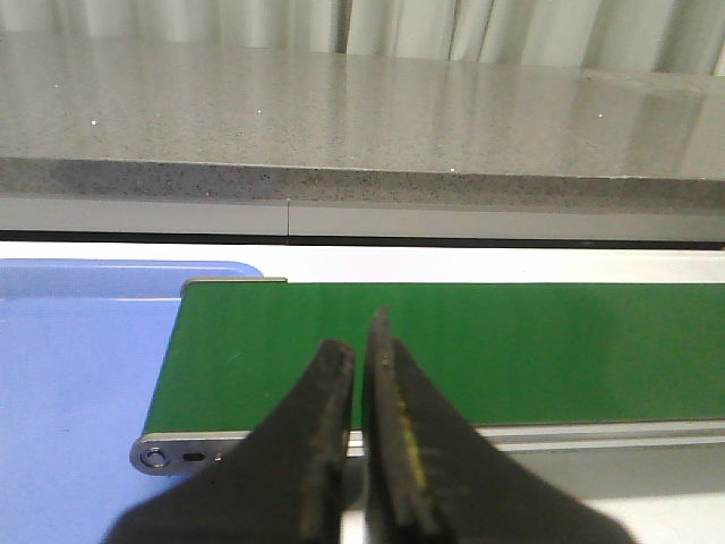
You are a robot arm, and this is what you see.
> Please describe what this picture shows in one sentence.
A dark green panel with metallic edging lies beside a flat blue item on a pale surface, with a speckled stone countertop behind and blurred dark gripper fingers in the foreground.
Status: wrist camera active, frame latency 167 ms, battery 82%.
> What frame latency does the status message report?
167 ms
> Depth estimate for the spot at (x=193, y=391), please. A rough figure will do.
0.33 meters, roughly.
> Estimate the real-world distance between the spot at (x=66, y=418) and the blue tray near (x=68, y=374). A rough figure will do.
Somewhere around 0.05 meters.
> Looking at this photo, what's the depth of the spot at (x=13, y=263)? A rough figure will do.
It's roughly 0.49 meters from the lens.
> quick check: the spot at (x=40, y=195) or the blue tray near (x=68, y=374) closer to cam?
The blue tray near (x=68, y=374) is the nearer one.
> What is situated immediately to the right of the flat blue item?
The dark green panel
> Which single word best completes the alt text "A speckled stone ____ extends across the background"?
Countertop
